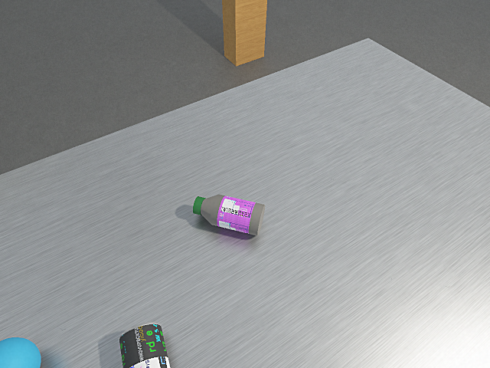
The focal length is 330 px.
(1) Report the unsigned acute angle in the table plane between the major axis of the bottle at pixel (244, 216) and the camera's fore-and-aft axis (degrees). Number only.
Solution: 75
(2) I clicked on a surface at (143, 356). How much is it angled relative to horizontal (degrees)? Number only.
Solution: 6
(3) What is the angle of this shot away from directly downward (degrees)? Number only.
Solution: 39
